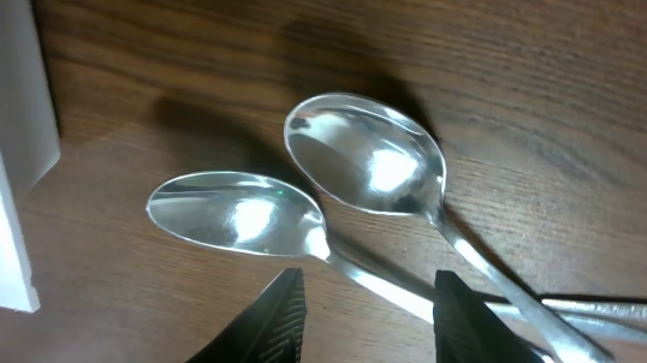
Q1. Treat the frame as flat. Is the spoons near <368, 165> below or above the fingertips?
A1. above

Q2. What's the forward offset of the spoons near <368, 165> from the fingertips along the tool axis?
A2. approximately 5.2 cm

